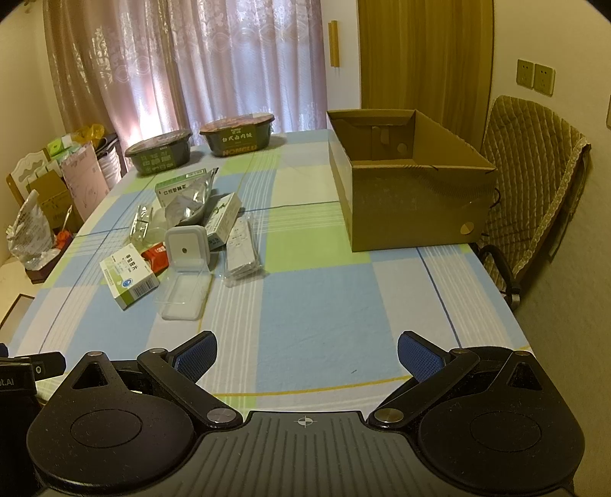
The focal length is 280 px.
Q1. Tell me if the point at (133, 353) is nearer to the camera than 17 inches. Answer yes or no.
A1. Yes.

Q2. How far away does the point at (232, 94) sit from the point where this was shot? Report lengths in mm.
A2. It's about 1463 millimeters away.

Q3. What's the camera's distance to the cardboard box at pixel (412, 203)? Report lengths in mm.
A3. Estimated at 351 millimeters.

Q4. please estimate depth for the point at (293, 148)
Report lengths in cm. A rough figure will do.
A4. 74 centimeters.

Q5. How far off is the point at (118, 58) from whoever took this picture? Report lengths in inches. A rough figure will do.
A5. Roughly 44 inches from the viewpoint.

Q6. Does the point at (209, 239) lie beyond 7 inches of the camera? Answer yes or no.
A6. Yes.

